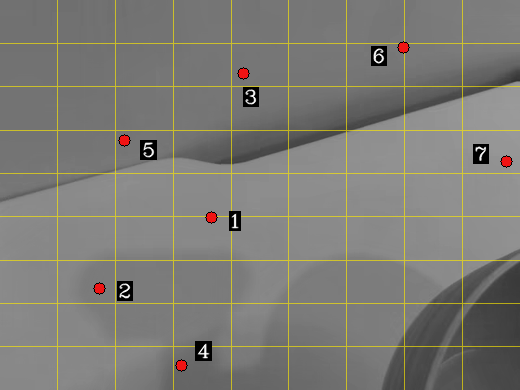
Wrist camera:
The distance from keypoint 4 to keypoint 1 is 4.0 inches.
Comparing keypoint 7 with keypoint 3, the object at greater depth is keypoint 7.
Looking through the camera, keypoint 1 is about 13.8 inches away.
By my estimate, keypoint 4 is 11.6 inches from the camera.
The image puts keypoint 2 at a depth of 12.3 inches.
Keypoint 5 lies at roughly 13.3 inches from the camera.
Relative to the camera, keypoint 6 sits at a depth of 14.9 inches.
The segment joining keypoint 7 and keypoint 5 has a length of 12.0 inches.
